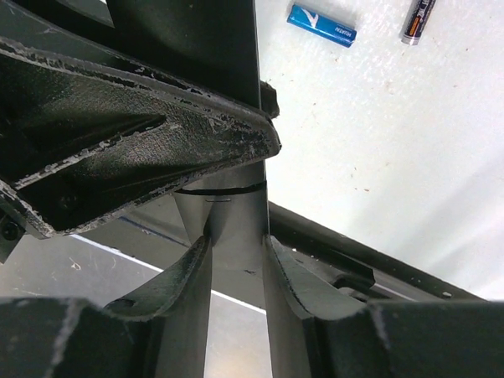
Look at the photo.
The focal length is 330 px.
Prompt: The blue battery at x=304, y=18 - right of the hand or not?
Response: yes

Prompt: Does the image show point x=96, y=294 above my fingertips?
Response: no

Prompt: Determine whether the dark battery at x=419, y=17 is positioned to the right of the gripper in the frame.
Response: yes

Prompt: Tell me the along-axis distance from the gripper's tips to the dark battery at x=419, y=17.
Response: 11.9 cm

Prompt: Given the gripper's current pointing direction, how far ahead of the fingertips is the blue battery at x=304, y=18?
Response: 12.9 cm

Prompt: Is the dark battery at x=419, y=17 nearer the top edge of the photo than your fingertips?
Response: yes

